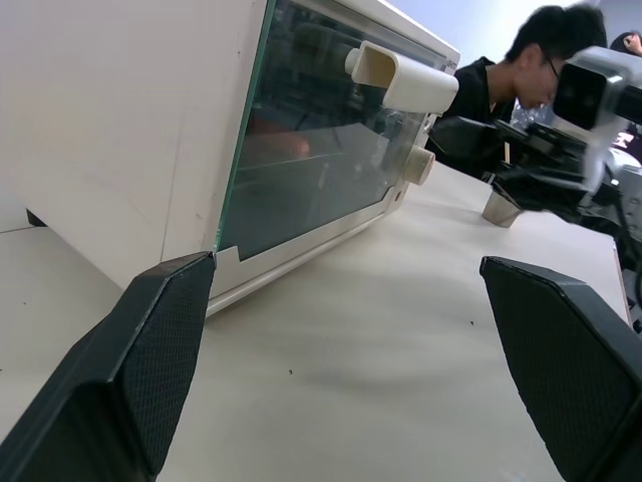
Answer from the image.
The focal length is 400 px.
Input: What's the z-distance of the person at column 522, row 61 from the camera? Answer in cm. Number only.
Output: 93.3
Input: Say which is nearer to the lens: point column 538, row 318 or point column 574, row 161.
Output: point column 538, row 318
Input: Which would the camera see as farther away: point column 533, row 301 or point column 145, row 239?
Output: point column 145, row 239
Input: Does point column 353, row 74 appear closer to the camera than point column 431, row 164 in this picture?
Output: yep
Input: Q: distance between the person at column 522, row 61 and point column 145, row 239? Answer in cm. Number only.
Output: 102.9
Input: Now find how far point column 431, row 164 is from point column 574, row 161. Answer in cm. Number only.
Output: 13.1
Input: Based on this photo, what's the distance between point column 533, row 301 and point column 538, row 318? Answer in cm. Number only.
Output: 0.4
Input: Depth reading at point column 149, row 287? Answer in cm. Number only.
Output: 7.2
